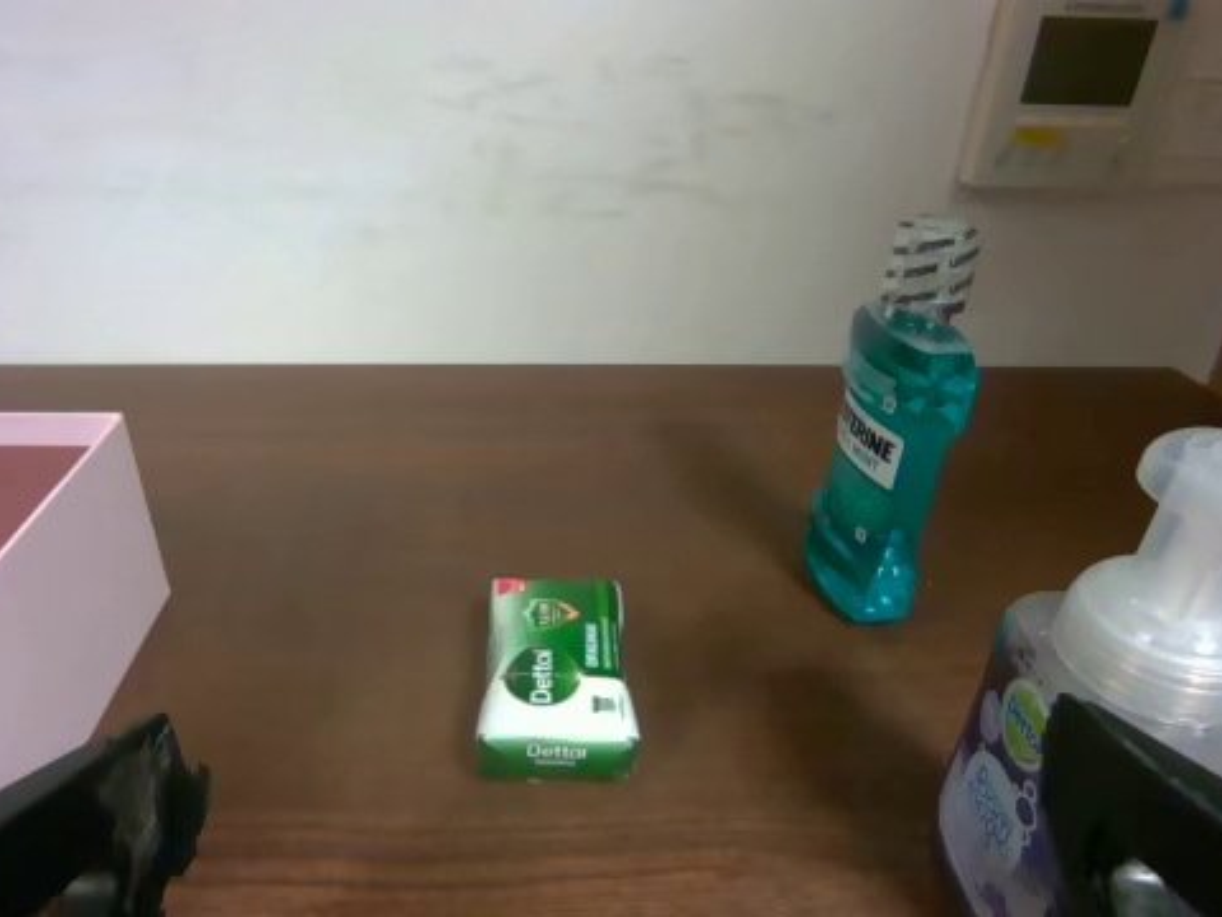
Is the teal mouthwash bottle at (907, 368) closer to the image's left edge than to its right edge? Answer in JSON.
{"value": "no"}
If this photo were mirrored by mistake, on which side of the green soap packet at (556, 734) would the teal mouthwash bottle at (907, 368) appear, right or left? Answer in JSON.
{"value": "left"}
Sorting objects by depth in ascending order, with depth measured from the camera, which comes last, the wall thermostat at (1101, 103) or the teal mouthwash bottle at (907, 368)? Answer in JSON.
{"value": "the wall thermostat"}
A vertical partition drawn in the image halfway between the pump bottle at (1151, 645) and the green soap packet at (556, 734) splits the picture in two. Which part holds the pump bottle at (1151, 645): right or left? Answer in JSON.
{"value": "right"}
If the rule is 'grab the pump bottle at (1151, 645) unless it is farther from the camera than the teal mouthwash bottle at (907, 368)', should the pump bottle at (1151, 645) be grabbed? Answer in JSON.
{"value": "yes"}
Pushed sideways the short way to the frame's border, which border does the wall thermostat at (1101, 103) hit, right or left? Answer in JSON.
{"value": "right"}
